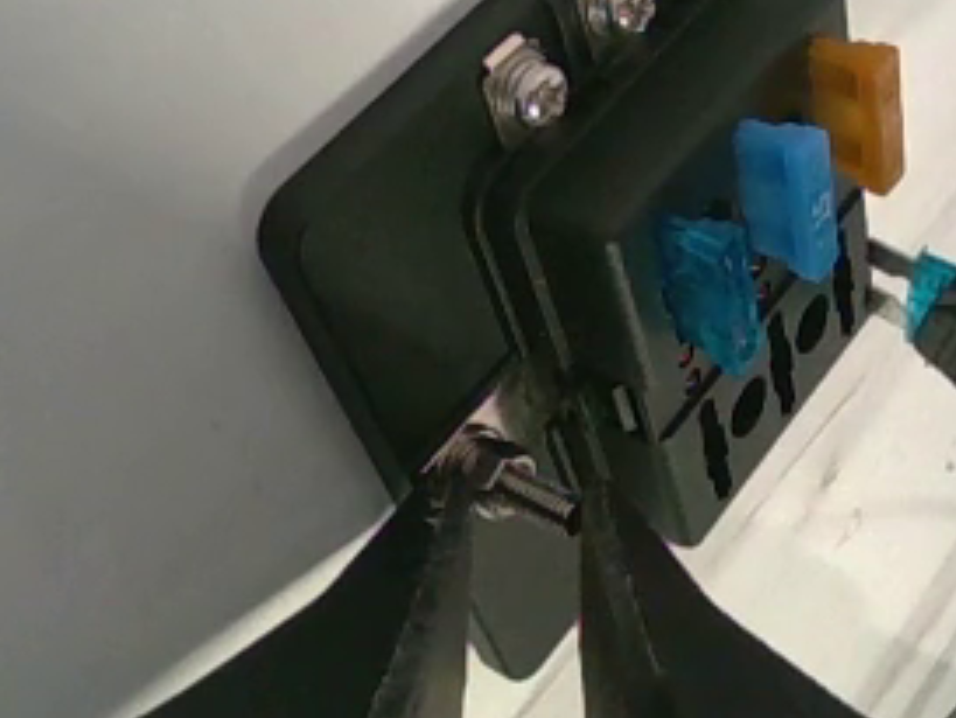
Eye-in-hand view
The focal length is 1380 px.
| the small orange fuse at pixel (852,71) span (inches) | 0.6 |
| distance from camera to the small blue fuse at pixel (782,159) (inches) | 5.7 |
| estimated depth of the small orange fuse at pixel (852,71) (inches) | 5.9 |
